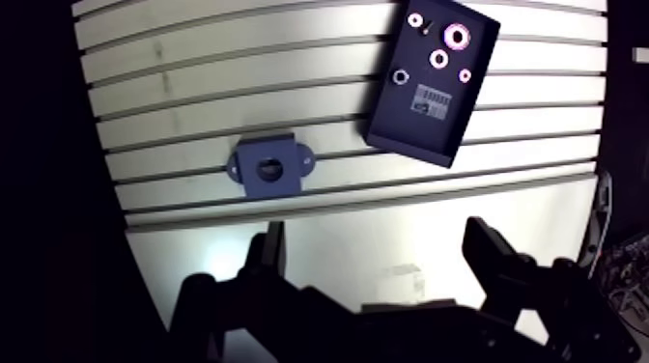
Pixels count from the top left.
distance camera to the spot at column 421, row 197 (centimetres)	52
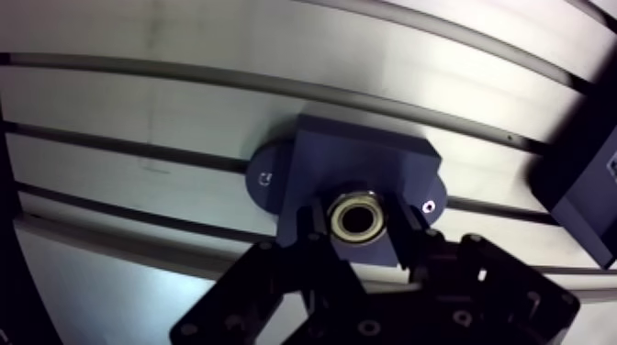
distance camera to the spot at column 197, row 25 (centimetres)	16
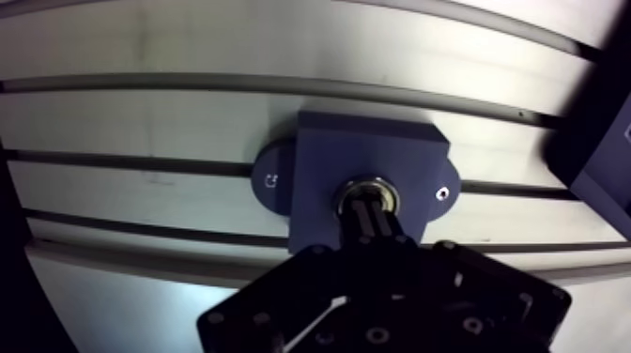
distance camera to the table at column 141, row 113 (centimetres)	18
